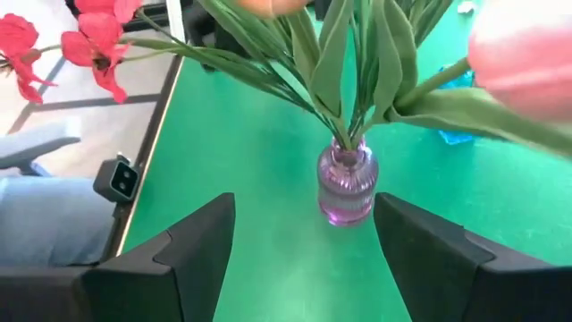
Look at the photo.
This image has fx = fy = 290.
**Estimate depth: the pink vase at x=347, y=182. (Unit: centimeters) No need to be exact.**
27 centimetres

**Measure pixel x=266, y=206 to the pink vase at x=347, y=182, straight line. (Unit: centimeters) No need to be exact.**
13 centimetres

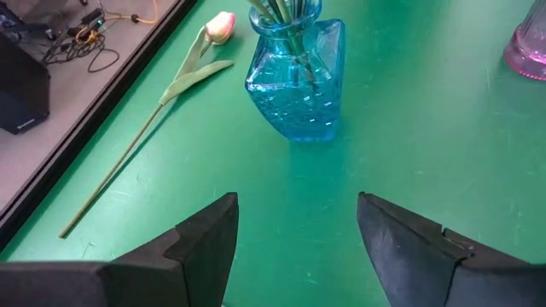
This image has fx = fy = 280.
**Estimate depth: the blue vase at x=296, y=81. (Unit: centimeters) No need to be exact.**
19 centimetres

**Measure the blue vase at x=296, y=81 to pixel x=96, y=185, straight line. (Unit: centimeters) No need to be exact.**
26 centimetres

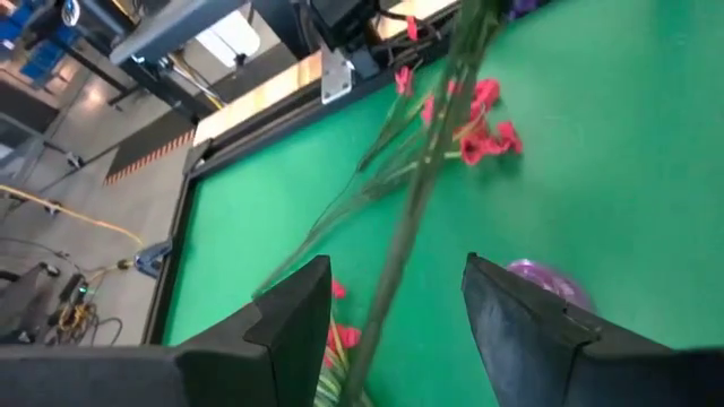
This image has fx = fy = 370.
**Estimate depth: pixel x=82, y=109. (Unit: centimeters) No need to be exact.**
443 centimetres

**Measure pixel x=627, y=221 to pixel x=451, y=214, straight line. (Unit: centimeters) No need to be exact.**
14 centimetres

